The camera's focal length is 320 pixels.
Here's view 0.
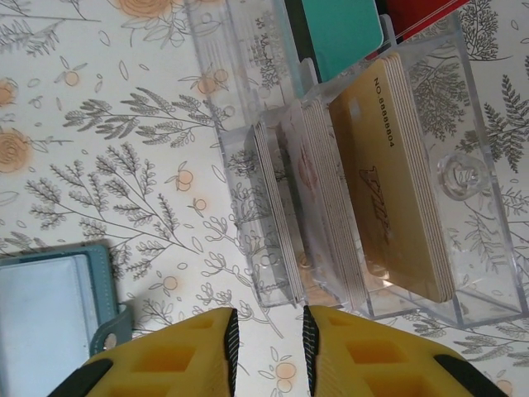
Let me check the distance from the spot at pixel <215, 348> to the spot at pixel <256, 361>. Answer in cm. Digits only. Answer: 16.0
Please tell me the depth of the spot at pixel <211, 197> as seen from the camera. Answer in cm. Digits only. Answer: 20.8
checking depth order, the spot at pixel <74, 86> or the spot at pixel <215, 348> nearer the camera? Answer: spot at pixel <215, 348>
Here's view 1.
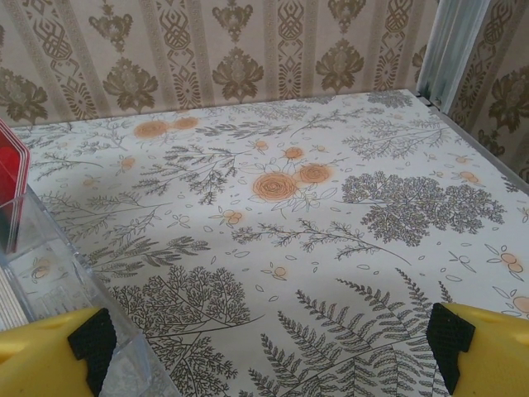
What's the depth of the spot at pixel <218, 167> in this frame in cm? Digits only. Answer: 32.0
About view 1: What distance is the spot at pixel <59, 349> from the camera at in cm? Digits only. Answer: 7.1
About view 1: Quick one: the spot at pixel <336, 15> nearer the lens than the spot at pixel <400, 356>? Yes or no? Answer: no
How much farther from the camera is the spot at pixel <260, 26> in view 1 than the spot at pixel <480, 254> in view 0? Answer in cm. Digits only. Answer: 18.8
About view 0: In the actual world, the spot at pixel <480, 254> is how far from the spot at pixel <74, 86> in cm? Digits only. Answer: 28.4
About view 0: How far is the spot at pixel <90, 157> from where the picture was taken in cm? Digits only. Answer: 21.0
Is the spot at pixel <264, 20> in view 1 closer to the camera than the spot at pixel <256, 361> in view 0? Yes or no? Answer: no
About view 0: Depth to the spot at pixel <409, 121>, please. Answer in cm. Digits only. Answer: 10.8
